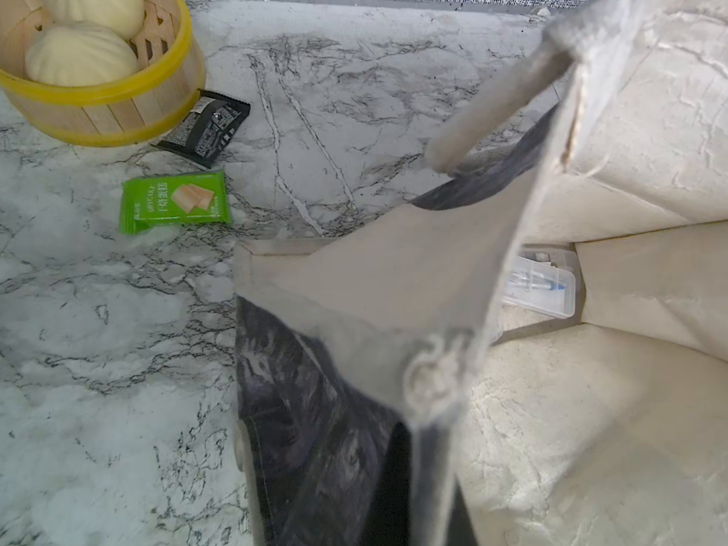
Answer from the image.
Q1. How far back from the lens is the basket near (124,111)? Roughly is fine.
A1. About 33 centimeters from the camera.

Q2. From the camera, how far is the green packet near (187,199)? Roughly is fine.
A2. Estimated at 34 centimeters.

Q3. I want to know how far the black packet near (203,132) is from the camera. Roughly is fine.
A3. 36 centimeters.

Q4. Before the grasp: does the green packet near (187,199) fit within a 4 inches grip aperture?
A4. Yes.

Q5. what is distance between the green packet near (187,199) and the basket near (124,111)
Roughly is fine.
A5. It comes to 9 centimeters.

